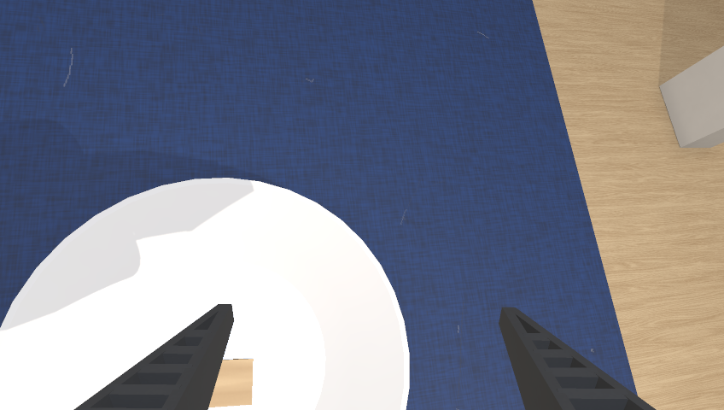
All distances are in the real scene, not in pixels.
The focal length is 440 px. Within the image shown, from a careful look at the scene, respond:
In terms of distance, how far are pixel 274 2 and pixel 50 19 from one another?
13.4 cm

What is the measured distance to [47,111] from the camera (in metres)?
0.246

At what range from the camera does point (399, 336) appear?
234 millimetres

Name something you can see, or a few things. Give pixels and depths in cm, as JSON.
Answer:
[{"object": "plate", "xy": [193, 264], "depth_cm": 23.8}, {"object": "block", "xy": [233, 383], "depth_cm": 21.2}]

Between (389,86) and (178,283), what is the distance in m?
0.186

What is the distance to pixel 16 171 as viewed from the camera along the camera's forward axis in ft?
0.766

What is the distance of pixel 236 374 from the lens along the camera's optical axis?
0.701 ft

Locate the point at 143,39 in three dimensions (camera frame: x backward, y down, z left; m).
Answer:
(-0.273, -0.102, 0.135)

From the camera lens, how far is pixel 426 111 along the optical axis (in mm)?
311

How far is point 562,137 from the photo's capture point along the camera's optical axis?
0.335m

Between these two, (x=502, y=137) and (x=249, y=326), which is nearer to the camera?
(x=249, y=326)

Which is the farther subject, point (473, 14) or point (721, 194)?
point (721, 194)

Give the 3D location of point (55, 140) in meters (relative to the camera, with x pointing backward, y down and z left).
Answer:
(-0.243, -0.035, 0.168)

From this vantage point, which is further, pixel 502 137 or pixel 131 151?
pixel 502 137

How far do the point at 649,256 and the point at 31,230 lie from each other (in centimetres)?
122.4

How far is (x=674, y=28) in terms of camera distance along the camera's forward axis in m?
1.370

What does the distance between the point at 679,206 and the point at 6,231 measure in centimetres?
137.0

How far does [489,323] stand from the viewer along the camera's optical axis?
275 mm
